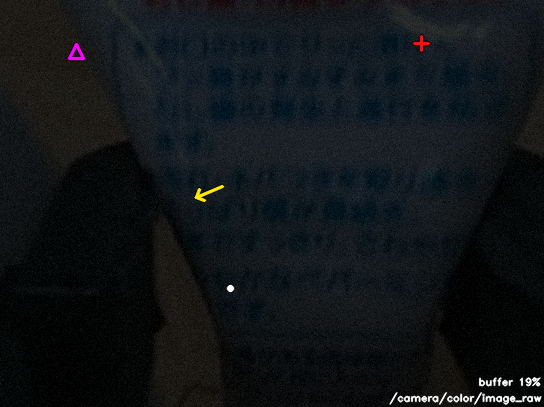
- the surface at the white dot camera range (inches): 4
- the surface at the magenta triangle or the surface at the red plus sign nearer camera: surface at the red plus sign
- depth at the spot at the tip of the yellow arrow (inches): 4
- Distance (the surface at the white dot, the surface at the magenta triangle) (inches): 10
